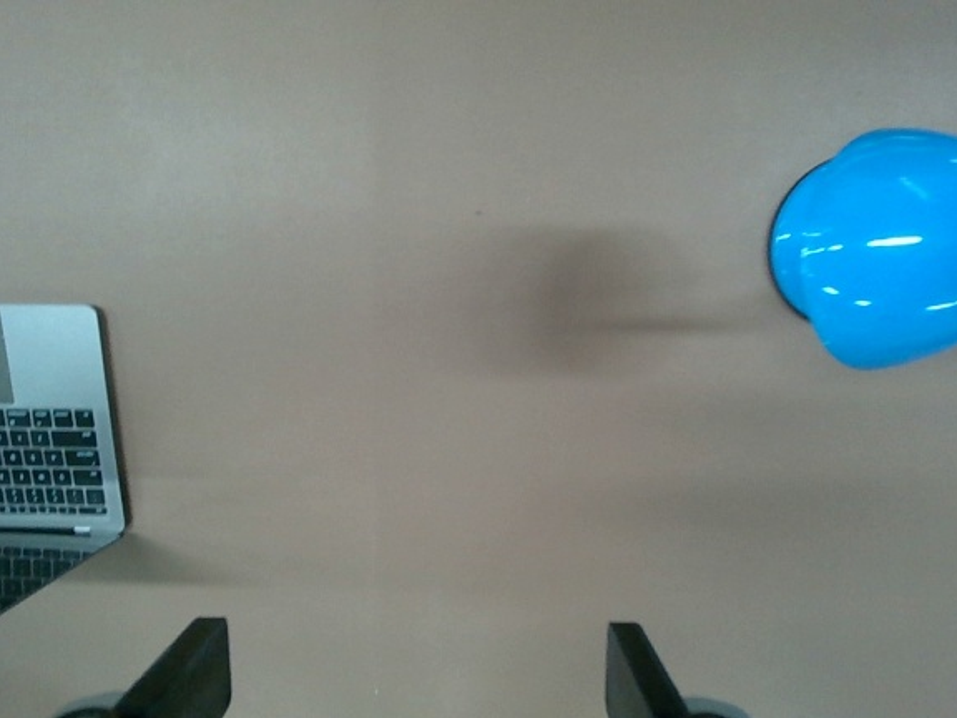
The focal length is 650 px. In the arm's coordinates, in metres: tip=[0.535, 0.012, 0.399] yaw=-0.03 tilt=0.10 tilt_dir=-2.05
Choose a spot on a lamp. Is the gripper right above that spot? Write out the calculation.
Lamp: at (884, 250)
Where the gripper would land: (469, 374)
Error right in the image ≈ 0.197 m
Error up in the image ≈ 0.097 m
Image right, in the arm's axes = (cos(yaw), sin(yaw)) = (cos(-0.03), sin(-0.03)) = (1.000, -0.030)
Image up, in the arm's axes = (-sin(yaw), cos(yaw)) = (0.030, 1.000)
Move = error right * image right + error up * image up = 0.197 * (1.000, -0.030) + 0.097 * (0.030, 1.000) = (0.200, 0.091) m
New position = tip + move = (0.535, 0.012) + (0.200, 0.091) = (0.735, 0.103) m
Distance to move = sqrt(0.200^2 + 0.091^2) = 0.220 m
Lined up (within 0.02 m)? 0.220 >= 0.02, so no
